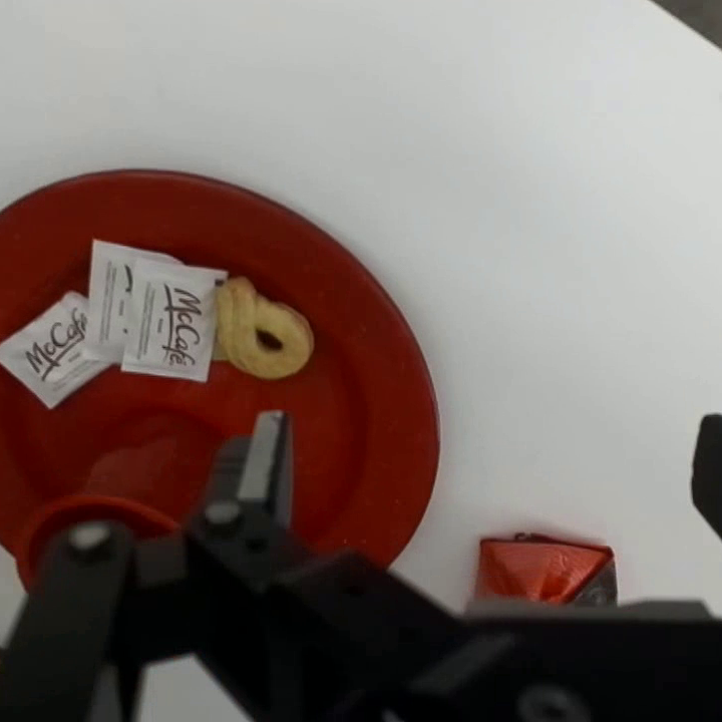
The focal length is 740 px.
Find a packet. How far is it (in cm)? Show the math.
Pixel: (40, 354)
Edge pixels: (33, 320), (82, 384)
Apparent size = √((82 − 33)² + (384 − 320)²) = 81 px
Physical size ≈ 4.0 cm
Depth = focal length × physical size / apparent size = 740 × 4.0 / 81 = 36.5 cm
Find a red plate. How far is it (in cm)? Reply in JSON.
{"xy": [124, 442], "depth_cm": 38.2}
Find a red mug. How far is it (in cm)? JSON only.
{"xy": [80, 507], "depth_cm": 31.6}
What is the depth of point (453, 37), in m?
0.299
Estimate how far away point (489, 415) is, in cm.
36.5
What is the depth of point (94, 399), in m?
0.388
